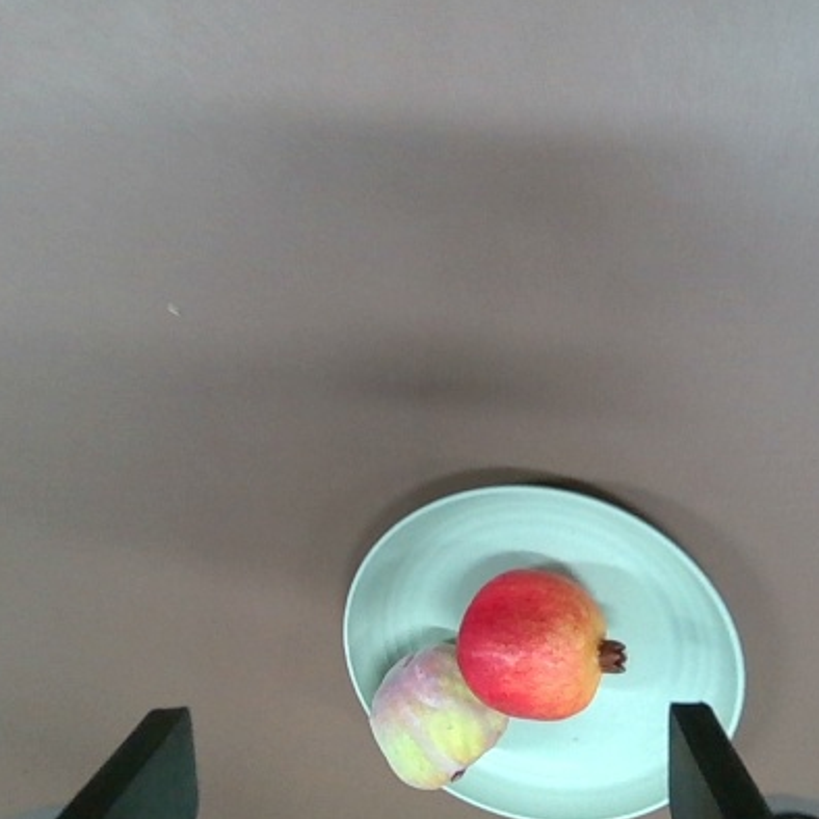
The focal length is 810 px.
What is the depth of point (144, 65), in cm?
40.5
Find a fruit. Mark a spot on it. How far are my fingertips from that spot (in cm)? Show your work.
Where the fingertips would meet: at (432, 720), depth ~ 16.4 cm
Fruit: at (533, 647), depth ~ 37.6 cm
Ahead = object depth - fingertip depth = 37.6 - 16.4 = 21.2 cm
Right of the fingertips ~ 3.3 cm
Down from the fingertips ~ 4.3 cm
Distance = sqrt(ahead**2 + right**2 + down**2) = sqrt(21.2**2 + 3.3**2 + 4.3**2) = 21.9 cm
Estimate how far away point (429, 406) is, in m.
0.43
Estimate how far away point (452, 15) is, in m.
0.36
